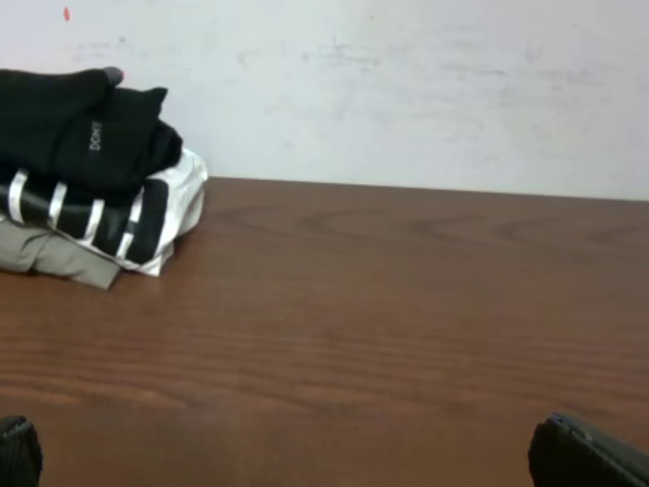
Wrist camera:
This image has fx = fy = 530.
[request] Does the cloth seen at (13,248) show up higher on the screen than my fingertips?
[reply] yes
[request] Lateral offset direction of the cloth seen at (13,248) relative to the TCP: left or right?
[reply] left
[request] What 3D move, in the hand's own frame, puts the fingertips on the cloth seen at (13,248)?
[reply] left 20.9 cm, down 9.8 cm, forward 28.9 cm
